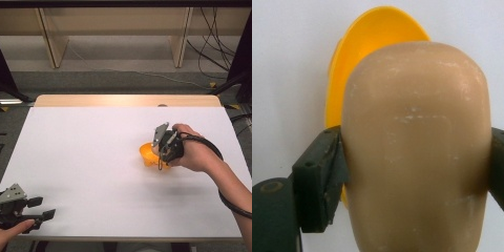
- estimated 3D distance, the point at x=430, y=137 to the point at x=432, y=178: 0.6 in
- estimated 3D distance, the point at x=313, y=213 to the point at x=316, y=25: 5.4 in
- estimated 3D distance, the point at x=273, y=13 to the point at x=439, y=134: 5.6 in
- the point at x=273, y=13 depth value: 6.1 in
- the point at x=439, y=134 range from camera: 3.0 in
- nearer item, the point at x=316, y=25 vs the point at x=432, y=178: the point at x=432, y=178
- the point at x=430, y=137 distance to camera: 3.0 in
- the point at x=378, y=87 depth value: 3.0 in
